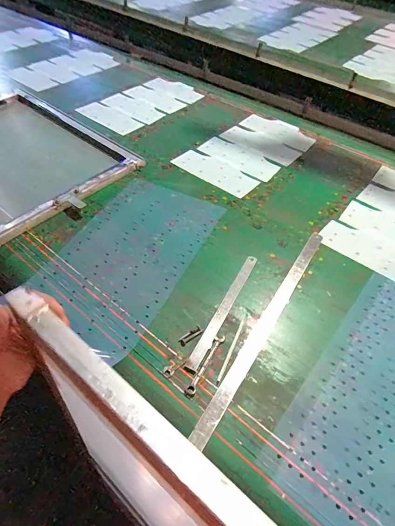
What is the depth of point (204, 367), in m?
0.67
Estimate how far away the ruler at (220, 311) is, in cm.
75.5
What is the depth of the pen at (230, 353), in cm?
69.6
